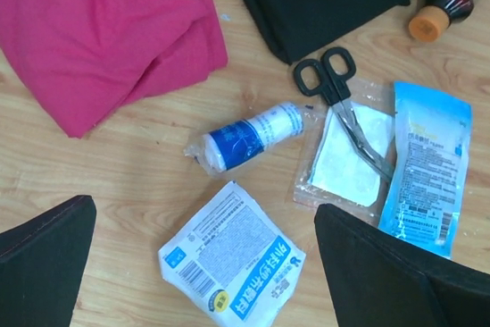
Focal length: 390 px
> To drag the magenta cloth at pixel (96,11) toward the centre of the photo, which way should it be pulled, left or right?
right
> Counting pixel columns from the left edge, does the magenta cloth at pixel (96,11) come before the middle column?
yes
